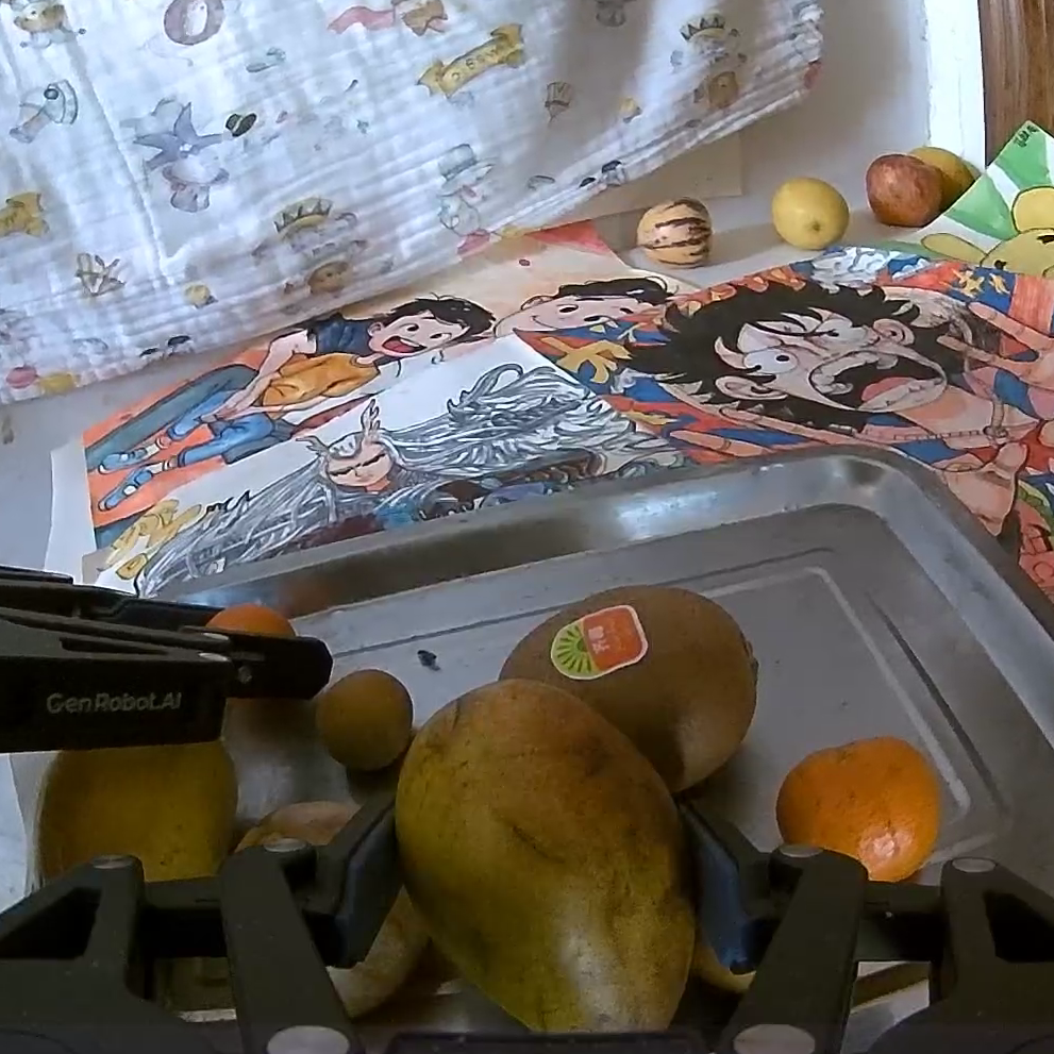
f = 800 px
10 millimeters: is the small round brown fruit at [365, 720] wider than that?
Yep.

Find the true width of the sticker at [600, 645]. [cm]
2.1 centimeters wide.

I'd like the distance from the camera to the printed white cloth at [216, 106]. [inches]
Depth: 14.3 inches.

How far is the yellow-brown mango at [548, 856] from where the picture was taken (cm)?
Looks like 11.1 centimeters.

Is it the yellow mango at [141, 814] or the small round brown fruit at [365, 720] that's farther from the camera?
Looks like the small round brown fruit.

